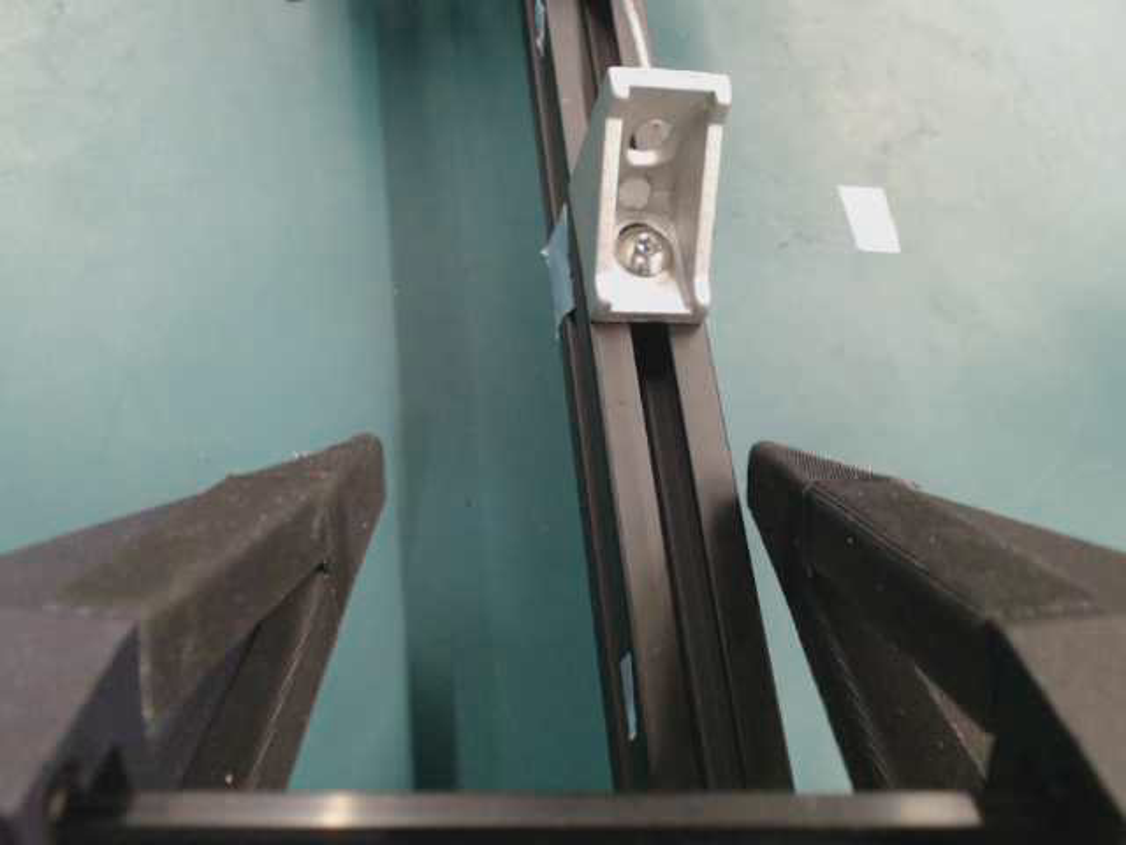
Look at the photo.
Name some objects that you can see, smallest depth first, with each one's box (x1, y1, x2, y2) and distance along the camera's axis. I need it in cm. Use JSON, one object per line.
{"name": "metal screw", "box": [616, 224, 672, 276], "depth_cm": 17.8}
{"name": "silver metal corner bracket", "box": [570, 67, 730, 322], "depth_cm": 17.8}
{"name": "white paper piece", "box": [837, 185, 901, 254], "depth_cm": 24.7}

